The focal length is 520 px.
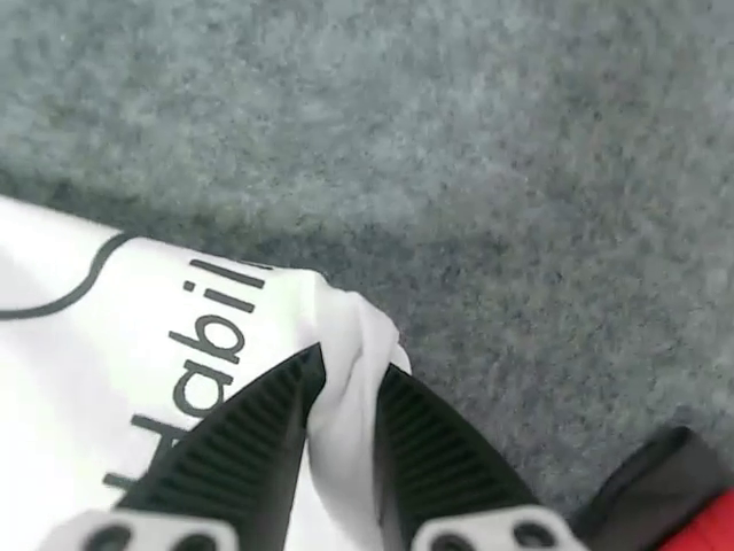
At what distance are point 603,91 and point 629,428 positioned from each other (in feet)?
0.363

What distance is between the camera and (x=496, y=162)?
0.154 m

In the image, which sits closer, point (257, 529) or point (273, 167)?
point (257, 529)

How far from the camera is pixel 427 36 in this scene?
14.5 cm

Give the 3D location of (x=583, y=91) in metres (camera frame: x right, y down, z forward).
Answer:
(0.061, -0.055, 0.154)

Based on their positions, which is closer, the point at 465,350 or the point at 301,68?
the point at 301,68

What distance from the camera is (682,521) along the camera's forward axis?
0.158 m

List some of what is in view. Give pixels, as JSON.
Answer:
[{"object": "white shirt", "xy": [138, 366]}]

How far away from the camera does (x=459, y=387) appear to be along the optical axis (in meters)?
0.164

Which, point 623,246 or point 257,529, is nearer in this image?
point 257,529

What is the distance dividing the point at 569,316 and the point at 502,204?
4.3 cm

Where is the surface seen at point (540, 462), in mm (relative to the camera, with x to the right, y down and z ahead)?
(54, 62, 173)

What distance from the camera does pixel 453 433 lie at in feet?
0.325

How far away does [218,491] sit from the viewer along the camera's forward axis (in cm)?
8.4

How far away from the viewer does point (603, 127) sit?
15.7cm

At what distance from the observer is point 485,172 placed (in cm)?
15.4

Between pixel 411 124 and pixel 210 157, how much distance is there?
5.7 cm

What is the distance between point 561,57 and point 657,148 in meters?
0.042
